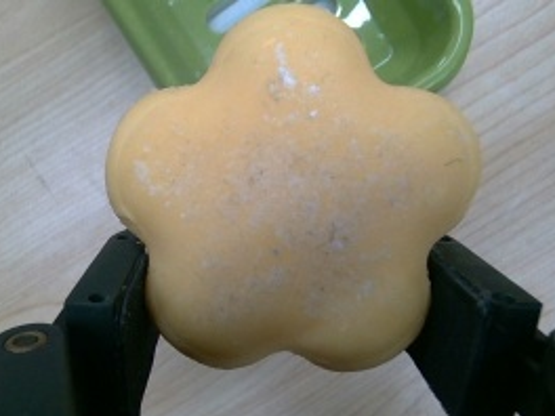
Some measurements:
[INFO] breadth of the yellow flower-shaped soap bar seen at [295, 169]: 6.4 cm.
